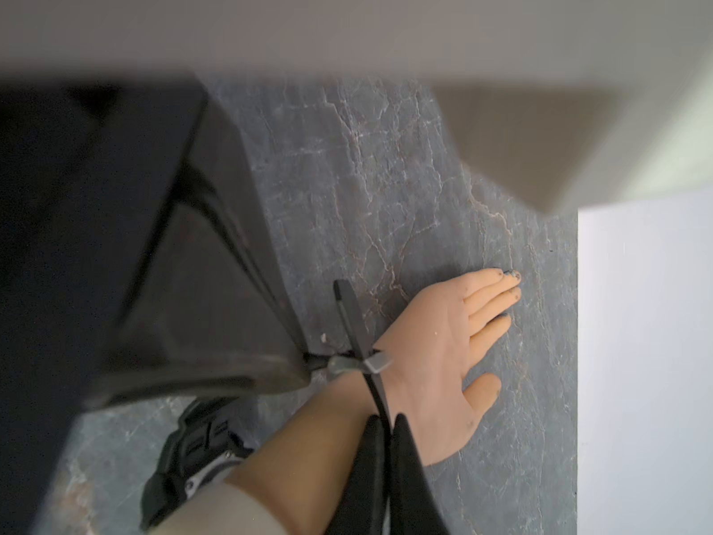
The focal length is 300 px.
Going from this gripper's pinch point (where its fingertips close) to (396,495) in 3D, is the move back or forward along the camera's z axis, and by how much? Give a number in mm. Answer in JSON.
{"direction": "back", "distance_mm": 31}

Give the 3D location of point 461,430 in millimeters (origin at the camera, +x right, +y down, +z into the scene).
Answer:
(70, 100, 194)

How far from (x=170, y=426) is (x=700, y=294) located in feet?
1.361

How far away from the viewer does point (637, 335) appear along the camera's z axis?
11.35 inches

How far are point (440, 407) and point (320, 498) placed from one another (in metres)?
0.126

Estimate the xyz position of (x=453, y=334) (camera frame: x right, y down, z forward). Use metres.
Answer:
(0.068, 0.043, 0.202)

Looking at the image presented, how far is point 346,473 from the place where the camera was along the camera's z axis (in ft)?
0.245

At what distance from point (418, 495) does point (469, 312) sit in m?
0.169

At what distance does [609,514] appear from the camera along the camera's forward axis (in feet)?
1.082

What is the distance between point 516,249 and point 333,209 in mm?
177

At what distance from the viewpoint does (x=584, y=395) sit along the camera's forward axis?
33.5cm

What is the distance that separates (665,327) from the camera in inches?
10.68

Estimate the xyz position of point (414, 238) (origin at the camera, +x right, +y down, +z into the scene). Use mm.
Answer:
(39, -18, 196)

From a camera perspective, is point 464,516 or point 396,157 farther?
point 464,516

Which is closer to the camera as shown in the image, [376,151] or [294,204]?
[294,204]

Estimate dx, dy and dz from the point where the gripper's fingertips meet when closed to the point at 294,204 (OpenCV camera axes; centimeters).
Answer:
(-4.0, -7.9, 6.1)

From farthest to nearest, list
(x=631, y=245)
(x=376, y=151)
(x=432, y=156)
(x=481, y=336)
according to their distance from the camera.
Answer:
1. (x=631, y=245)
2. (x=481, y=336)
3. (x=432, y=156)
4. (x=376, y=151)

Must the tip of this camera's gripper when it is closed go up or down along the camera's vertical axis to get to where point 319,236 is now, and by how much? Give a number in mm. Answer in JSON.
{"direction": "up", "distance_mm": 64}

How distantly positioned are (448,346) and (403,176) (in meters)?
0.108

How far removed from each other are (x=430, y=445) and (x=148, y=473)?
13.4cm

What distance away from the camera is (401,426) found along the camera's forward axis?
0.295 feet

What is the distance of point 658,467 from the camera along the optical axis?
0.948ft

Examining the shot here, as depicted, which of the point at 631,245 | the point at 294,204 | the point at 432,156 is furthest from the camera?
the point at 631,245

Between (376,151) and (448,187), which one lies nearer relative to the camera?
(376,151)

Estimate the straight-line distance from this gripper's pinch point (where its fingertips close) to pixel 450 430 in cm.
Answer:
11.3

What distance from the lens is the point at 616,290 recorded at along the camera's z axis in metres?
0.298

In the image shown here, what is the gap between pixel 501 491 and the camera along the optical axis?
0.877ft
